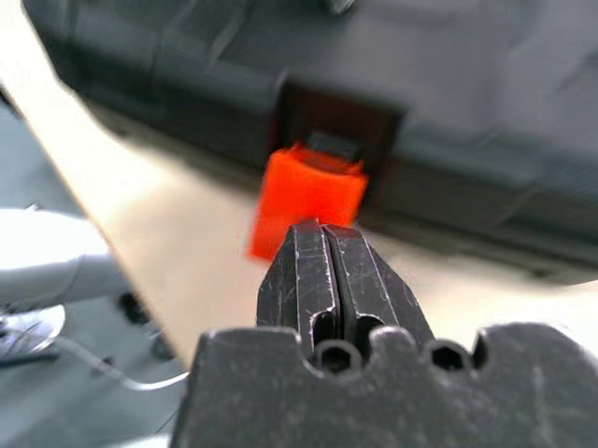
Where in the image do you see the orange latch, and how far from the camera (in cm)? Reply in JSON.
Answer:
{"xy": [313, 192], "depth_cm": 10.5}

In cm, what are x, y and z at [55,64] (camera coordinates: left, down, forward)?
(8.5, -5.6, 13.1)

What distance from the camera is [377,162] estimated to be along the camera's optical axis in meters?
0.11

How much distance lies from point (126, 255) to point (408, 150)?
0.11 metres

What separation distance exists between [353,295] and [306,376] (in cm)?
2.2

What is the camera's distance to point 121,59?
11.7cm

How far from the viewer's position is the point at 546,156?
0.10 m

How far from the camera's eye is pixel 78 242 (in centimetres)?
36.7

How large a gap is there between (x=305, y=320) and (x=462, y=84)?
3.47 inches

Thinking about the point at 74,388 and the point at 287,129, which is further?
the point at 74,388

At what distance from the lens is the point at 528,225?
0.366ft

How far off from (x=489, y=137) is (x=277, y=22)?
7.5cm

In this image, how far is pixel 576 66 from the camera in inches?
4.58

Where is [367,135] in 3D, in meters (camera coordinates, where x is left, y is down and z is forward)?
(-0.022, -0.026, 0.113)

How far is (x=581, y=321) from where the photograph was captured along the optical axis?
13.3cm

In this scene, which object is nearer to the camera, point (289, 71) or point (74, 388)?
point (289, 71)

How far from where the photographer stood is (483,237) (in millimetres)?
120

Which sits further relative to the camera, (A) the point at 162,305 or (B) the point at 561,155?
(A) the point at 162,305
